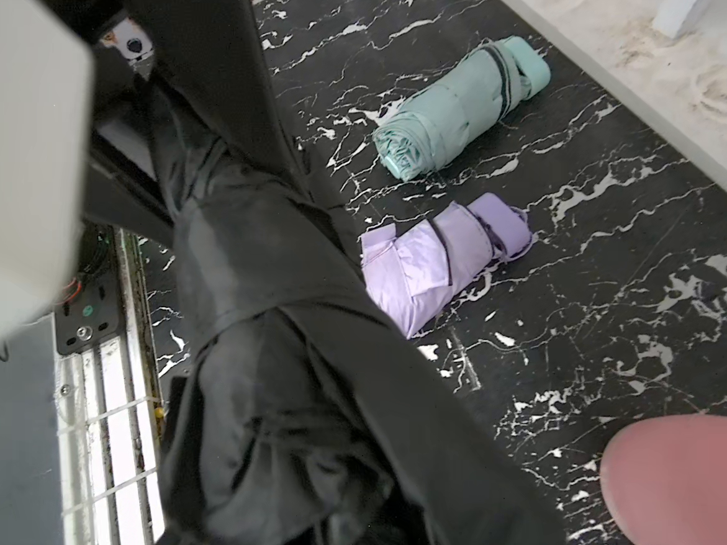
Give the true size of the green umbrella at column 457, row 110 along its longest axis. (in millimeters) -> 168 millimeters.
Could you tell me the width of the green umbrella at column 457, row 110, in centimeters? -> 5.7 centimeters.
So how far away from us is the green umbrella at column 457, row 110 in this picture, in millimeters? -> 344 millimeters.
